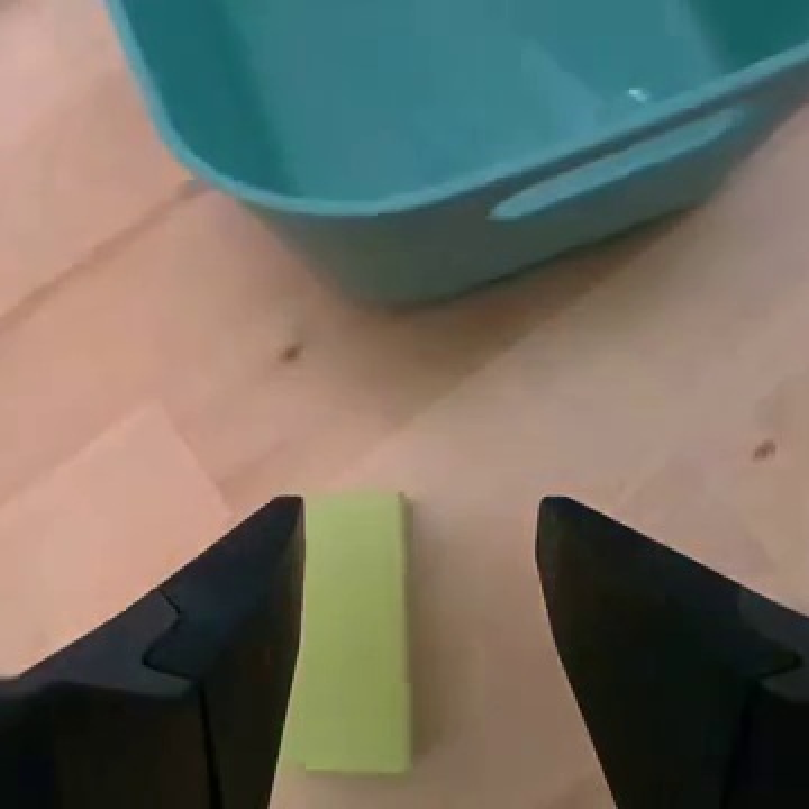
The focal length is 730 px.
From the end effector fingertips to the green block it is 2.9 inches.
In the gripper frame, the vertical correction needed to align with the teal bin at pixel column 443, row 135 is 2.3 inches up.
The camera is separated from the teal bin by 7.6 inches.
Aligning the TCP with the teal bin requires a shift to the right.
